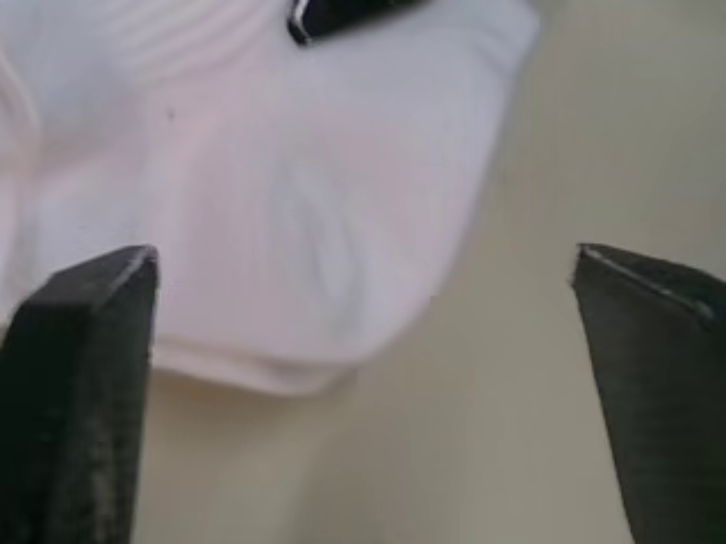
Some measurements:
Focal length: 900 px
Between point (162, 151) and point (697, 456), the one that lies farther from the camera is point (162, 151).
Point (139, 21) and point (162, 151) are 0.024 m apart.
The 3D distance between point (435, 180) and point (265, 374) comes to 0.046 m.
From the lens, point (26, 87) is about 0.143 m away.
The real-world distance between point (244, 456) and point (697, 456) is approximately 0.104 m.
Point (244, 456) sits 0.166 m from the camera.
